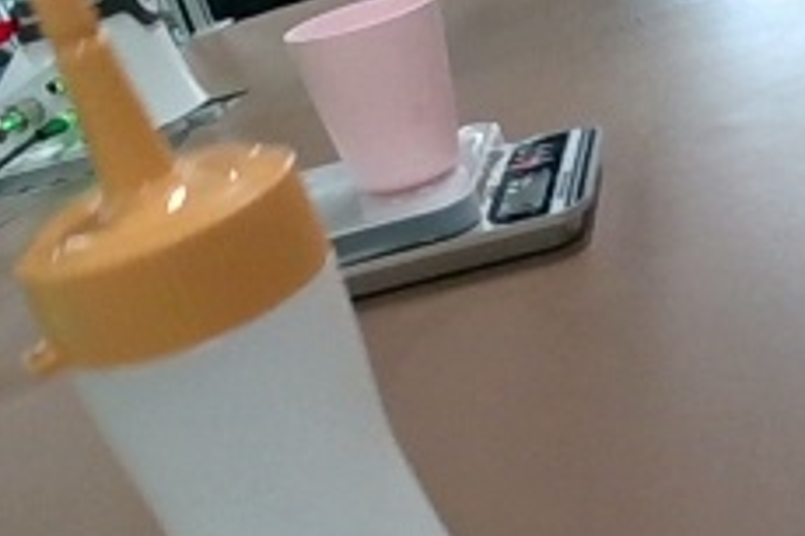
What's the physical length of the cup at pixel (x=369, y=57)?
10.0 cm
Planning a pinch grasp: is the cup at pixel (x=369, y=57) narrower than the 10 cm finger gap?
yes
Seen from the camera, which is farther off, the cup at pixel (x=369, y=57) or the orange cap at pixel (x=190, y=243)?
the cup
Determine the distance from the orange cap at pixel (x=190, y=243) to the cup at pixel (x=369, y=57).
43.1 cm
